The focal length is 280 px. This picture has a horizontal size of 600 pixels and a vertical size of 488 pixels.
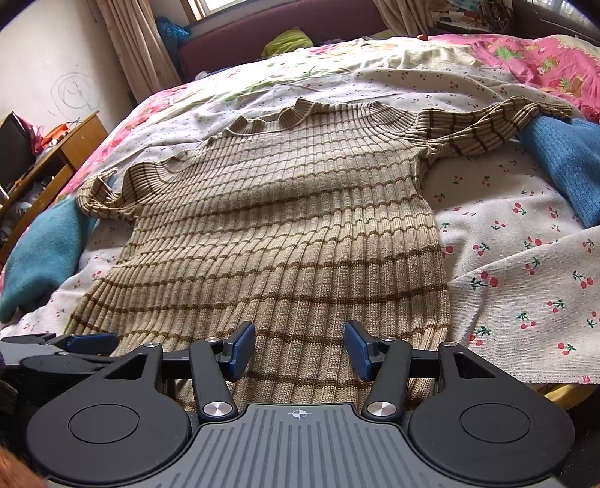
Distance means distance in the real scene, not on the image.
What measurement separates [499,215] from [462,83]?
351 mm

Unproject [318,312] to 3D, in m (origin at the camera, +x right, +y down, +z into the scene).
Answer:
(0.013, 0.036, 0.192)

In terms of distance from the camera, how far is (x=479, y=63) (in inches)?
19.30

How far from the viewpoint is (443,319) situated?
0.17 metres

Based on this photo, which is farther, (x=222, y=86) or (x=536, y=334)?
(x=222, y=86)

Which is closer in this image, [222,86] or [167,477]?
[167,477]

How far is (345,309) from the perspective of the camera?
0.19 metres

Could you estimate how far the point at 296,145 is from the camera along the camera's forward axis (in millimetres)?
371

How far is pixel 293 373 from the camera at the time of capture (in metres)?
0.17

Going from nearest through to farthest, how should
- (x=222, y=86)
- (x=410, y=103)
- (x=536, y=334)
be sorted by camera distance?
(x=536, y=334) < (x=410, y=103) < (x=222, y=86)

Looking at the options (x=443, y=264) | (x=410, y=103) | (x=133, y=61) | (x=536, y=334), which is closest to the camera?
(x=536, y=334)

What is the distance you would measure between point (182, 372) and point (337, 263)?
14.6cm

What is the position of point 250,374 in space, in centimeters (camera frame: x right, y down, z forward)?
(-3.4, 7.7, 17.7)

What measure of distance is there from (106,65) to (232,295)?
268.8 cm

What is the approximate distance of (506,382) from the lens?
0.185 feet

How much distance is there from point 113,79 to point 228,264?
8.611 feet

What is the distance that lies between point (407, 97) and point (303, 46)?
1556mm

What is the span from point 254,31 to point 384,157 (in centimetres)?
209.7

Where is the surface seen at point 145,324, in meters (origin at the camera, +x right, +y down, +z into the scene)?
(-0.139, 0.057, 0.219)

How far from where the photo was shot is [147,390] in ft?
0.19

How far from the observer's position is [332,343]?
180mm

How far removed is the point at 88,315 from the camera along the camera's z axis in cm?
22.7

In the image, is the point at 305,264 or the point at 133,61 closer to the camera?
the point at 305,264
